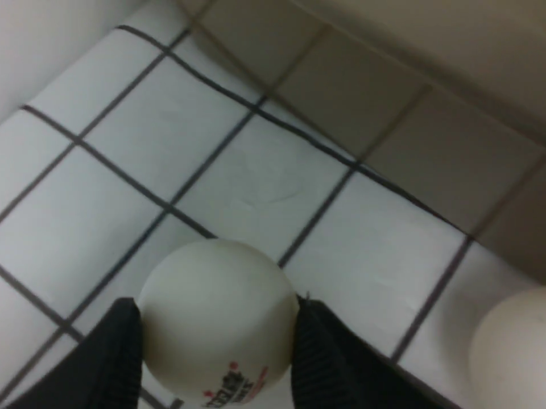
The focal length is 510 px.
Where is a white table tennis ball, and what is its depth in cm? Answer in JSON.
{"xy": [214, 335], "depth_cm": 10.8}
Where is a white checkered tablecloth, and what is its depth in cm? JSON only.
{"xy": [69, 227], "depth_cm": 16.3}
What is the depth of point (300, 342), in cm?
11.1
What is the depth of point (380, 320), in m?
0.144
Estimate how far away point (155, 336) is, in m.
0.113
